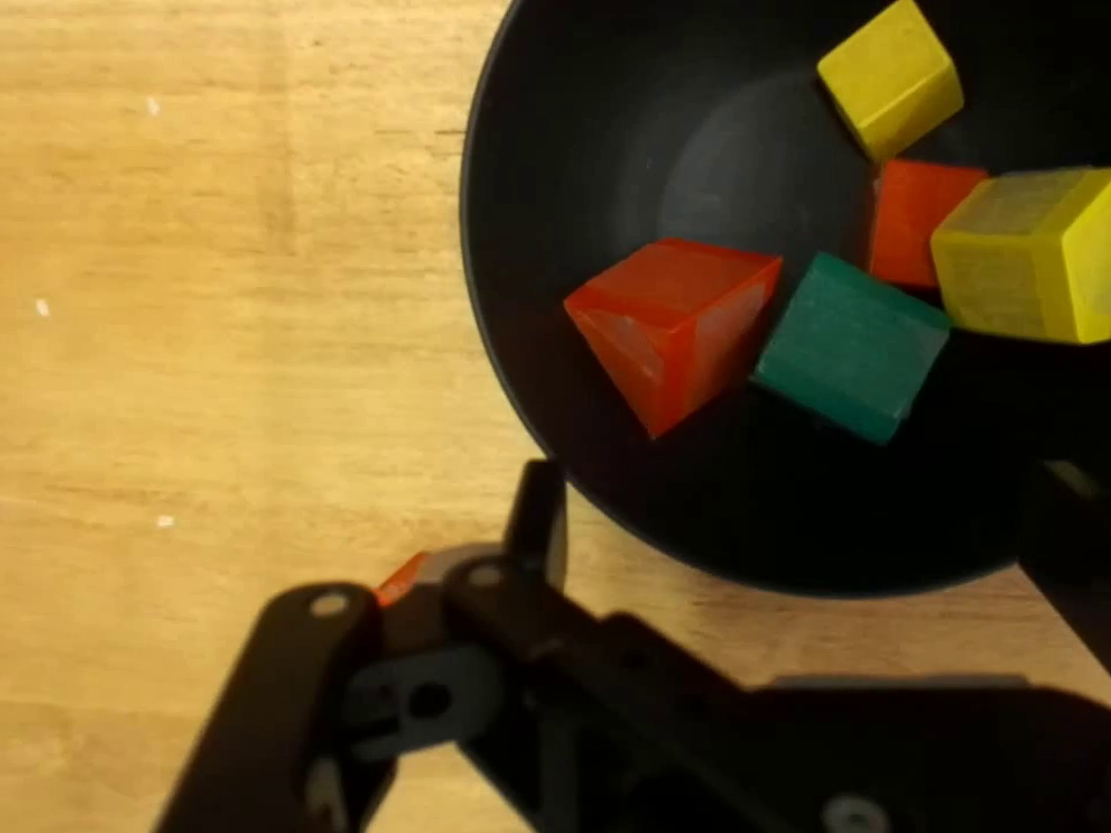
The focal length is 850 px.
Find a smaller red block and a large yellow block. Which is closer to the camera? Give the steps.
Smaller red block: at (921, 221), depth ≈ 22.7 cm
Large yellow block: at (1052, 257), depth ≈ 18.3 cm
Depths: 18.3 < 22.7
Closer to the camera: large yellow block
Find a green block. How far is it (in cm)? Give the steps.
Pixel: (854, 348)
Opposite edges: (782, 314), (922, 385)
Apparent size = √((922 - 782)² + (385 - 314)²) = 157 px
True size ≈ 4.0 cm
Distance = focal length × true size / apparent size = 850 × 4.0 / 157 = 21.7 cm
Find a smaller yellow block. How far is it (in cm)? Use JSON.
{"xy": [889, 79], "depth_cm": 21.7}
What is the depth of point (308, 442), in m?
0.270
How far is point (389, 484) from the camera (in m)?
0.269
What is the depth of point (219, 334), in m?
0.267
